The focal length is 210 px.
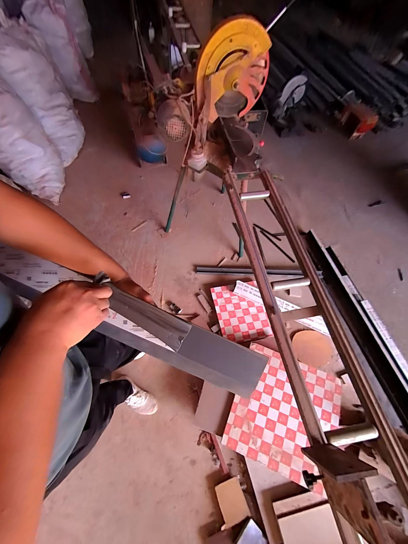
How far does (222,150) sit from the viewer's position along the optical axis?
124.6cm

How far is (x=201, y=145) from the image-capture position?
3.997ft

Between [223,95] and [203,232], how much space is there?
905mm

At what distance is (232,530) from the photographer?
86.8 cm

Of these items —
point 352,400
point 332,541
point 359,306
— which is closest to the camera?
point 332,541

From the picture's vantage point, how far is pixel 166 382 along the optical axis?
1194mm

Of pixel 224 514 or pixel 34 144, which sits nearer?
pixel 224 514

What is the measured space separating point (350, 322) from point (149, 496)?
1.655 metres

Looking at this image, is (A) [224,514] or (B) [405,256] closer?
(A) [224,514]

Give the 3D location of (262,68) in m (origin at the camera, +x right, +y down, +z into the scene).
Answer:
(0.254, -0.911, 1.048)

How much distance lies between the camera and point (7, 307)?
247mm

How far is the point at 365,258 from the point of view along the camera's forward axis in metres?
1.887

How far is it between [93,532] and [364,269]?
2.471 meters

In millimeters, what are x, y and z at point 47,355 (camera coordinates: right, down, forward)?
(-190, 102, 229)

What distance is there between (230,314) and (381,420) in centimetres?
90.2

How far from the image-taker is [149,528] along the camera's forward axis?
0.872 m

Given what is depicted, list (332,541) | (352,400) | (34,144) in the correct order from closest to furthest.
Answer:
1. (332,541)
2. (352,400)
3. (34,144)

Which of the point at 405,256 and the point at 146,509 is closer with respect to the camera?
the point at 146,509

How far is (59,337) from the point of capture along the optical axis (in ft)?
0.822

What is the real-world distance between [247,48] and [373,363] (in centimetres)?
184.7

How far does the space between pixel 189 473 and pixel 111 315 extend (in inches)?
44.92

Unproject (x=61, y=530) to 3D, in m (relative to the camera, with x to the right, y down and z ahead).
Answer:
(-0.695, 1.251, 0.844)

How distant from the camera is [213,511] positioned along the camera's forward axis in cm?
91.1
